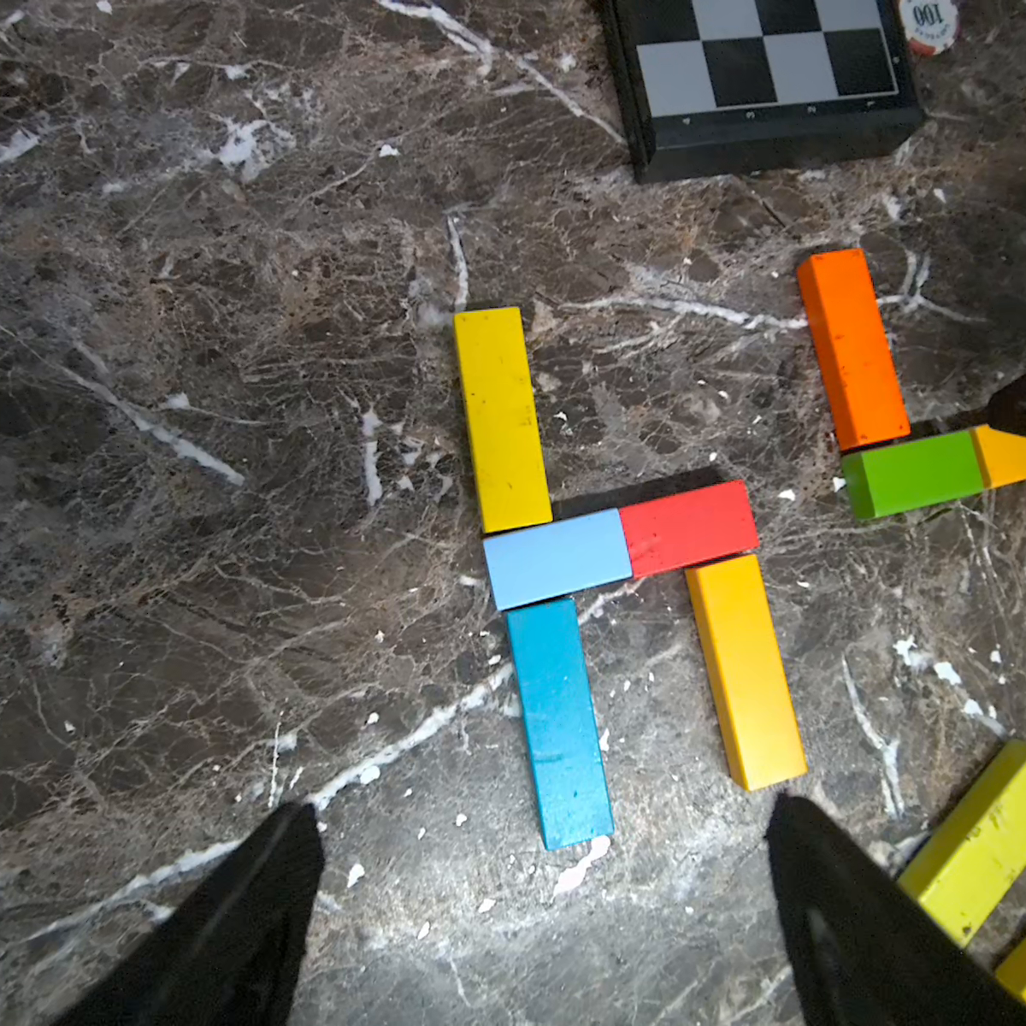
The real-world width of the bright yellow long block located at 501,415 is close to 3 centimeters.
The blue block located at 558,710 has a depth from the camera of 24 centimeters.
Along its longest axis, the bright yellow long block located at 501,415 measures 9 centimeters.
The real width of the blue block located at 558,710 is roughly 3 centimeters.
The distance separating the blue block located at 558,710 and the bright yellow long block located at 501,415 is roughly 12 centimeters.
